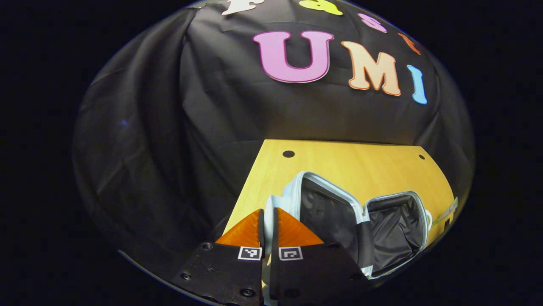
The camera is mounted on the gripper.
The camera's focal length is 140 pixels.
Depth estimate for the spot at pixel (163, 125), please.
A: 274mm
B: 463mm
B
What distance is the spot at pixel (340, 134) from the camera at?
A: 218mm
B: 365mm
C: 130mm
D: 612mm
D
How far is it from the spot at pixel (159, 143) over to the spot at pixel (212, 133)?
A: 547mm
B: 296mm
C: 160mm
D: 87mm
B
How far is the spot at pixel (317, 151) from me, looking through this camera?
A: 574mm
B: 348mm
A
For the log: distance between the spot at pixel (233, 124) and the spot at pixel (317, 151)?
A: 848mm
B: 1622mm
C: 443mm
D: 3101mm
C
